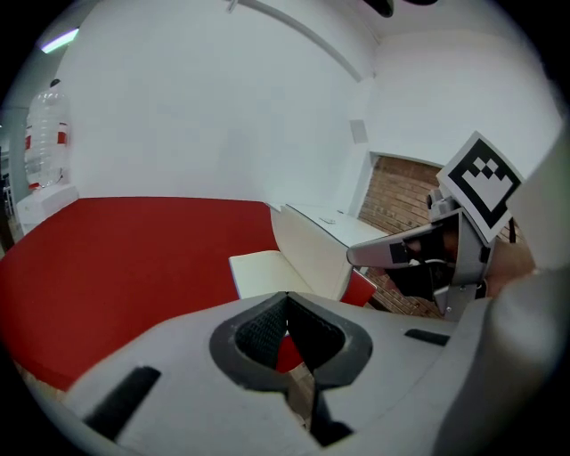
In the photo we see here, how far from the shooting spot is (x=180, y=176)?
0.57 m

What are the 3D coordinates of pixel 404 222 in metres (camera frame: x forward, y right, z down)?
(0.998, 1.094, -0.048)

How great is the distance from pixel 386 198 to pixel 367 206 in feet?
0.70

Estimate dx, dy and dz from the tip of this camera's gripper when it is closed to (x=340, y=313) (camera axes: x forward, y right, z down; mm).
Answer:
(-46, 23, -5)

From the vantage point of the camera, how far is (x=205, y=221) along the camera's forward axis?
1.483ft

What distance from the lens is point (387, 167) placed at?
1.08 metres

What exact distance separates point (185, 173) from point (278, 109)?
2.182 ft

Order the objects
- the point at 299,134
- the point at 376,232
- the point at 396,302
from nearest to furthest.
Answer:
1. the point at 299,134
2. the point at 376,232
3. the point at 396,302

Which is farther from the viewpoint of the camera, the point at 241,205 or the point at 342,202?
the point at 342,202

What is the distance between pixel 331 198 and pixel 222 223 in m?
1.08

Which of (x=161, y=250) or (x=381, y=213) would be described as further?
(x=381, y=213)

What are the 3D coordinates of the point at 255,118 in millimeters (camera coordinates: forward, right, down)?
(640, -176, -632)

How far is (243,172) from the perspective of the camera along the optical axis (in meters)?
0.75

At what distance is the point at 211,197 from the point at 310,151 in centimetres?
76.5

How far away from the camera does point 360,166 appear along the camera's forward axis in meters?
1.12

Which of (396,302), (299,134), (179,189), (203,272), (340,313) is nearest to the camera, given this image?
(340,313)

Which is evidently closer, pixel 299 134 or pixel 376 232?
pixel 299 134

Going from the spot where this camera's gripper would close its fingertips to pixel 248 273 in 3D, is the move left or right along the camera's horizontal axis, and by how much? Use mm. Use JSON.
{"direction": "left", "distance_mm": 88}

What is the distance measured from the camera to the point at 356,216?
1.39 metres

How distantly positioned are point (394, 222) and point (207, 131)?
160.0 cm

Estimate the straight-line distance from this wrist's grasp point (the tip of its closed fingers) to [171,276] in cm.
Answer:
25.6

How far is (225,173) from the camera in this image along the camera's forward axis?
69.9 centimetres

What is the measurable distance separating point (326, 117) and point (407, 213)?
1.09 m

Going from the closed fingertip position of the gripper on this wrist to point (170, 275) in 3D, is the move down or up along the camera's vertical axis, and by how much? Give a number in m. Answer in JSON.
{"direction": "down", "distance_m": 0.042}

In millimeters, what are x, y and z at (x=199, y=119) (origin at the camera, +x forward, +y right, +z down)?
(499, -437, -544)

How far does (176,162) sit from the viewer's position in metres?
0.53

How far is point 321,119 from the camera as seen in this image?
33.67 inches
